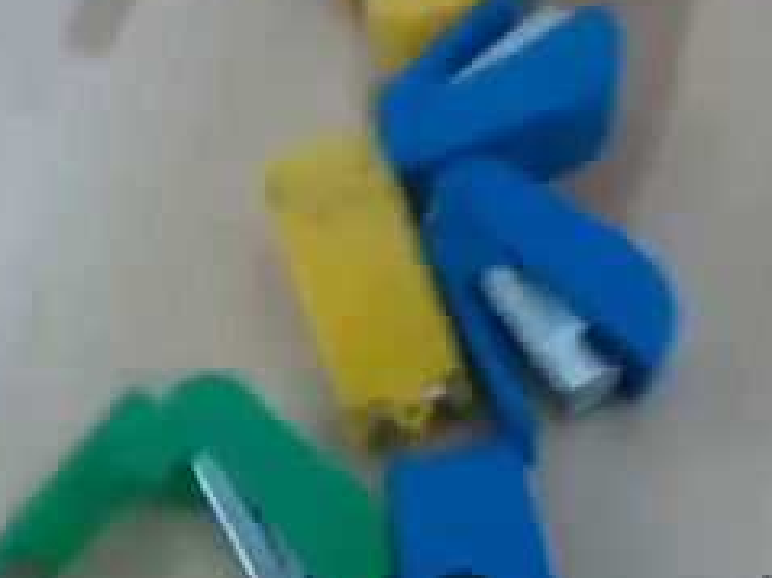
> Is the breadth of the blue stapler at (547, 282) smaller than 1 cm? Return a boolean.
false
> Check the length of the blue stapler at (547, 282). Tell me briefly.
About 3.7 cm, I think.
